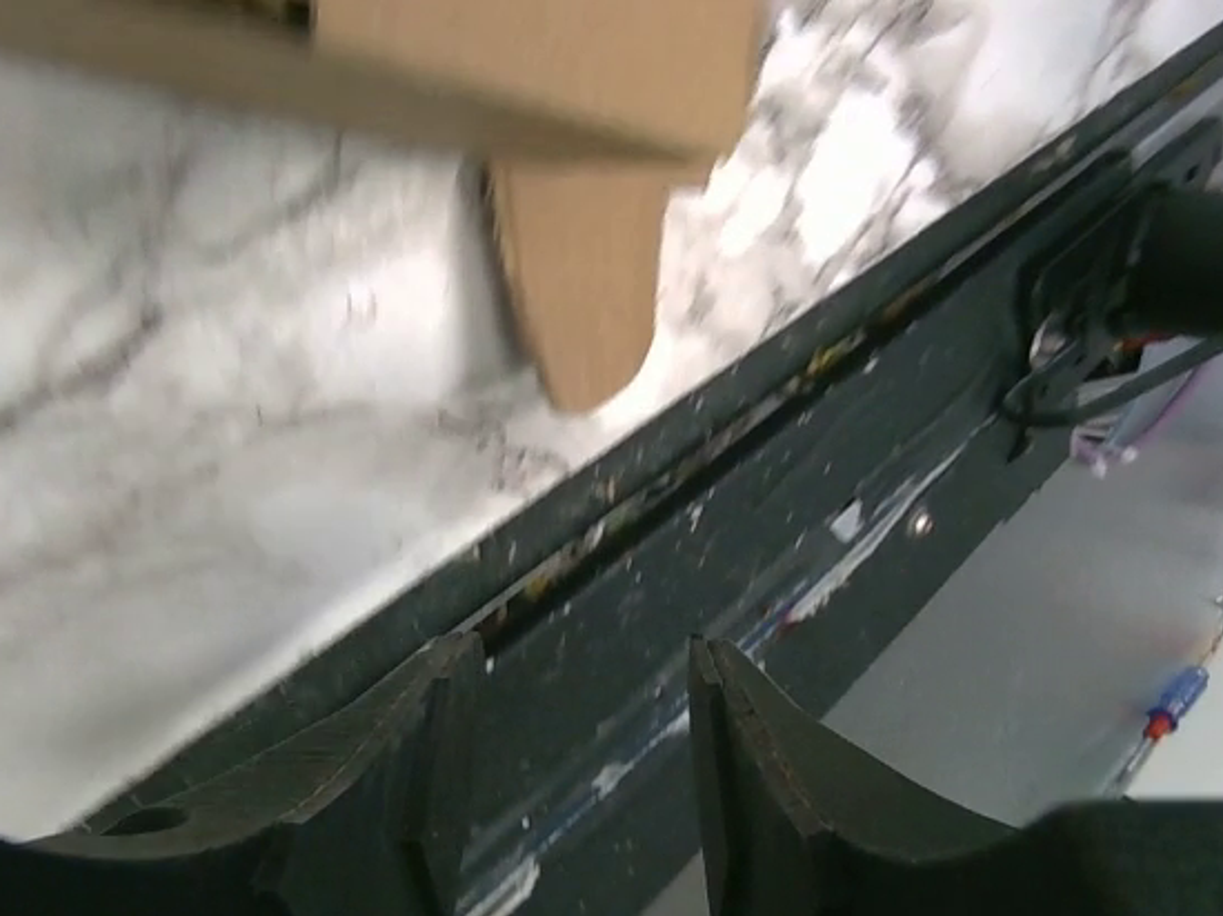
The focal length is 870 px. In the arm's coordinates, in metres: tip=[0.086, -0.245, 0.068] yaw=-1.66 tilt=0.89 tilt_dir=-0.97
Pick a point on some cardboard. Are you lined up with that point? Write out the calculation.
Cardboard: pixel (559, 78)
Spot straight below the gripper: (412, 566)
Offset right in the image ≈ -0.014 m (measured in the arm's xy plane; from this camera angle, the point appears right of the landing spot)
Offset up in the image ≈ 0.085 m
Image right, in the arm's axes = (cos(yaw), sin(yaw)) = (cos(-1.66), sin(-1.66)) = (-0.089, -0.996)
Image up, in the arm's axes = (-sin(yaw), cos(yaw)) = (0.996, -0.089)
Move = offset right × image right + offset up × image up = -0.014 × (-0.089, -0.996) + 0.085 × (0.996, -0.089) = (0.086, 0.006) m
Target = tip + move = (0.086, -0.245) + (0.086, 0.006) = (0.172, -0.239) m
Length of the move = √(0.086² + 0.006²) = 0.086 m
Lined up (within 0.02 m)? 0.086 ≥ 0.02, so no
